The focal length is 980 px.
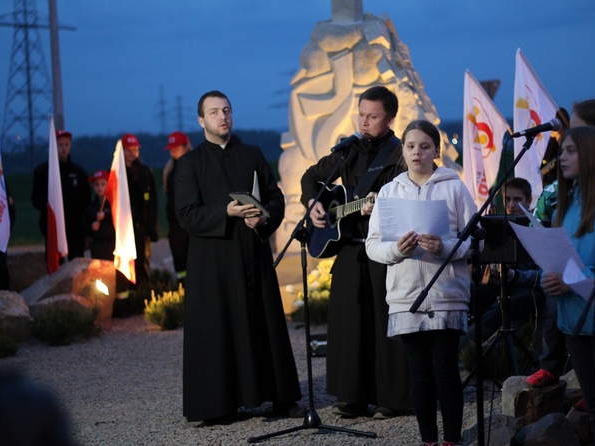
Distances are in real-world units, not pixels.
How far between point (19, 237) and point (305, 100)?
52.3ft

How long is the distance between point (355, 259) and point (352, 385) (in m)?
0.83

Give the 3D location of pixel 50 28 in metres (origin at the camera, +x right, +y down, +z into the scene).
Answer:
(-4.77, -3.75, 18.82)

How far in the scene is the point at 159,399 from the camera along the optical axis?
7745mm

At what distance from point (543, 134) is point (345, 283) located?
3088 mm

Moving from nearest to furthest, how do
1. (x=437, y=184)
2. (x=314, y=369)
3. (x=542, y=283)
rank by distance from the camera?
1. (x=542, y=283)
2. (x=437, y=184)
3. (x=314, y=369)

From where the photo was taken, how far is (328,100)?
12943 millimetres

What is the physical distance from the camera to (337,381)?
6590 millimetres

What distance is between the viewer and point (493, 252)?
493cm

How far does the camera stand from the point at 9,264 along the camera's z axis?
1476 centimetres

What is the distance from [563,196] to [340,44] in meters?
8.49

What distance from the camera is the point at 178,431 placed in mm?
6538

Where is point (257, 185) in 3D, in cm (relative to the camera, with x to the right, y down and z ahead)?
(-27, -25, 652)

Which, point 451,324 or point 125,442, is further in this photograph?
point 125,442

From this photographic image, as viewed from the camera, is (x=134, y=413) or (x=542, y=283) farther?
(x=134, y=413)

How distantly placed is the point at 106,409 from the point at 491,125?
4.71 metres

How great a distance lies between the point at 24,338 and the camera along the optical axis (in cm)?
1104

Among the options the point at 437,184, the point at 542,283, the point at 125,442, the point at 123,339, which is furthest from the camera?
the point at 123,339

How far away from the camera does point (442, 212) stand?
16.1ft

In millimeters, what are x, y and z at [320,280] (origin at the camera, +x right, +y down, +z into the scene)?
(284, 710, 12090)

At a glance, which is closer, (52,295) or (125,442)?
(125,442)

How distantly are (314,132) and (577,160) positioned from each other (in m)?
8.80

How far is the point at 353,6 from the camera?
12822 millimetres
